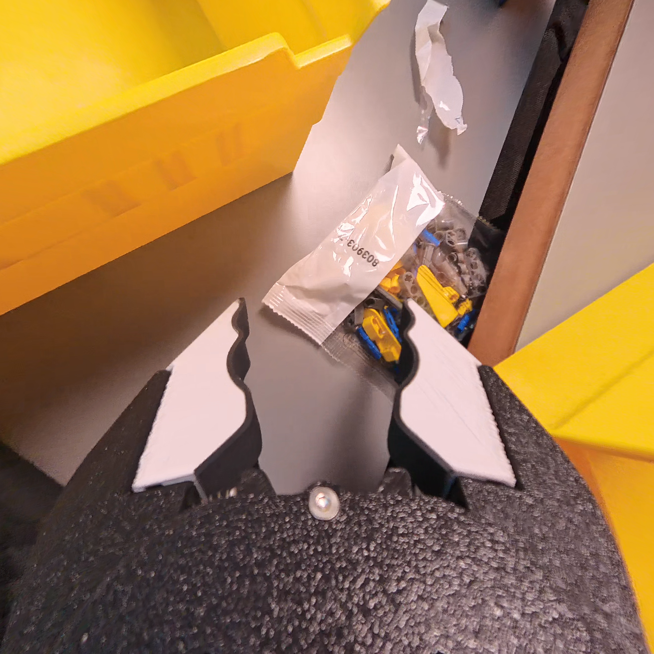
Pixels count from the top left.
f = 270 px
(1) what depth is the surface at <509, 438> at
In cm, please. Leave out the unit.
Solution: 6.8
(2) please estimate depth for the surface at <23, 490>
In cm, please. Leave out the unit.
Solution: 13.4
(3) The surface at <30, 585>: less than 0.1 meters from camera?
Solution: Yes
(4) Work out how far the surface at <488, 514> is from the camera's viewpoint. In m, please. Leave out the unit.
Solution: 0.054
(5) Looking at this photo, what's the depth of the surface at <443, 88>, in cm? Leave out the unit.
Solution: 18.8
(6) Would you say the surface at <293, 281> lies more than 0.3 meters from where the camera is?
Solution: No
